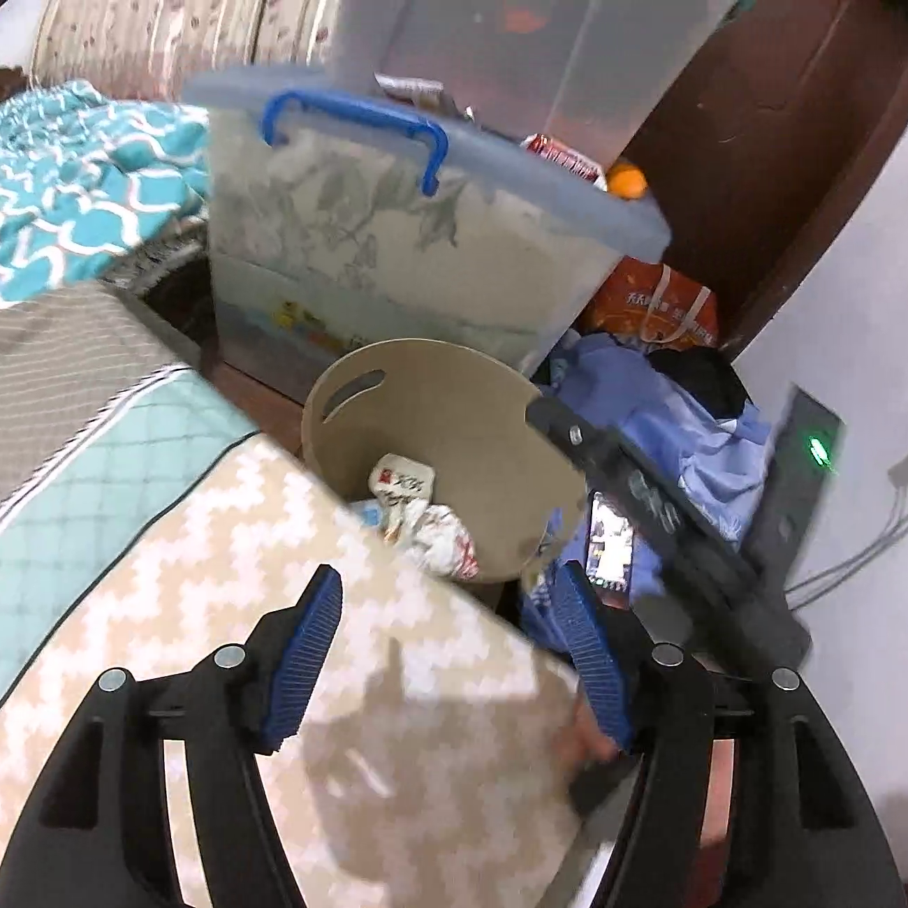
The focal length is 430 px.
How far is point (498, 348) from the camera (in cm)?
37.4
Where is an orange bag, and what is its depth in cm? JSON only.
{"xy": [654, 307], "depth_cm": 89.0}
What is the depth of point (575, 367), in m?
0.676
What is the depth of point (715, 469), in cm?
65.1
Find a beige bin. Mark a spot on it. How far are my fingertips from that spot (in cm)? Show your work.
Where the fingertips would meet: at (450, 581), depth ~ 13.1 cm
Beige bin: at (440, 405), depth ~ 39.7 cm
Ahead = object depth - fingertip depth = 39.7 - 13.1 = 26.6 cm
Right of the fingertips ~ -1.0 cm
Down from the fingertips ~ -9.4 cm
Total distance = sqrt(ahead**2 + right**2 + down**2) = sqrt(26.6**2 + (-1.0)**2 + (-9.4)**2) = 28.2 cm
